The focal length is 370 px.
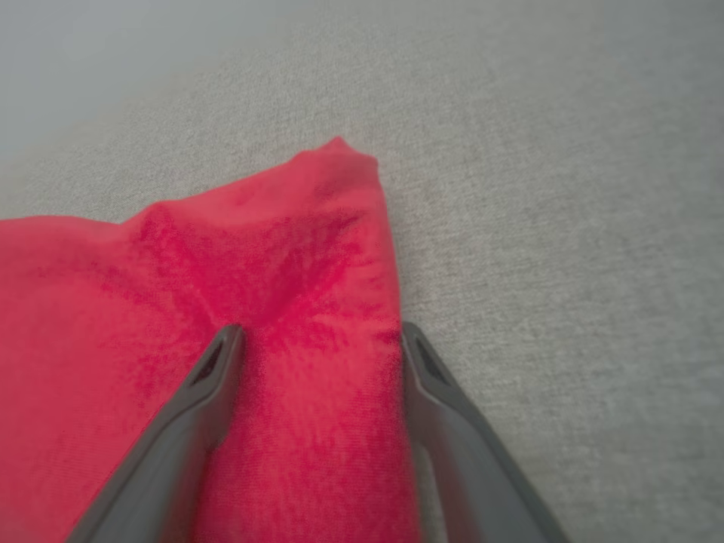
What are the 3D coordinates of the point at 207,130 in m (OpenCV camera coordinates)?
(-0.086, -0.079, 0.204)

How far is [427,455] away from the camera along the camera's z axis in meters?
0.084

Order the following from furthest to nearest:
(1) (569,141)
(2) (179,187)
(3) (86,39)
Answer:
1. (3) (86,39)
2. (2) (179,187)
3. (1) (569,141)

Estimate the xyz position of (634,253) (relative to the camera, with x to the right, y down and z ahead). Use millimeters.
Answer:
(62, -4, 92)

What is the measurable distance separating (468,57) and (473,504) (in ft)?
0.512

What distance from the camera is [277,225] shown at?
10.3cm

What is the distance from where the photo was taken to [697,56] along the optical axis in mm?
119

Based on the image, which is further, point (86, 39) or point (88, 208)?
point (86, 39)

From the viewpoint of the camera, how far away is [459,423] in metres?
0.073

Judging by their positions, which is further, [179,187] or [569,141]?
[179,187]

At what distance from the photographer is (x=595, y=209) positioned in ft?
0.331

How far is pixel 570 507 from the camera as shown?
0.230ft

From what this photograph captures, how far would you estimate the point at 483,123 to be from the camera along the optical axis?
0.425 feet

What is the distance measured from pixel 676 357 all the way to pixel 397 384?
5.5 centimetres

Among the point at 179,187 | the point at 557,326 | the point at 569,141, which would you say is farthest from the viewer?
the point at 179,187

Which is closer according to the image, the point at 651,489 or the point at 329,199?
the point at 651,489

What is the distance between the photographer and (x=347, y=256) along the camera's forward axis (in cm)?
10.5

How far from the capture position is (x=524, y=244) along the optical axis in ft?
0.331

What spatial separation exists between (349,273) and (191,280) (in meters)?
0.050

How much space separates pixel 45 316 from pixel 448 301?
0.422 feet

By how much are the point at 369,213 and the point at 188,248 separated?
0.056 m

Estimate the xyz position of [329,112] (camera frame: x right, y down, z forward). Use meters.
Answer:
(-0.015, -0.069, 0.168)

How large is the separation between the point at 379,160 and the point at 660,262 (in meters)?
0.085
